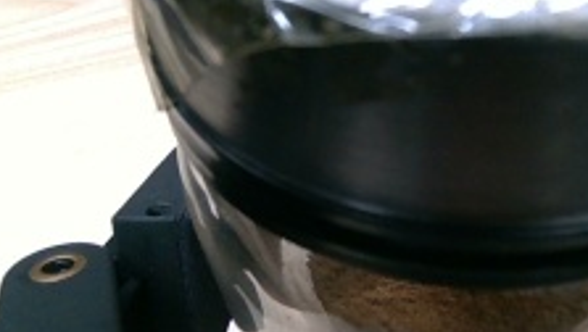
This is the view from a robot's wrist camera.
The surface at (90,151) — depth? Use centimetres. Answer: 20.1 centimeters
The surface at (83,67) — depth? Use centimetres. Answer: 23.1 centimeters
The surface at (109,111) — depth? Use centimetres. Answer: 21.2 centimeters
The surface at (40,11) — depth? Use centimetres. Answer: 26.1 centimeters
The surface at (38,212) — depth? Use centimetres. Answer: 18.7 centimeters
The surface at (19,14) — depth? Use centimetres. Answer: 26.1 centimeters
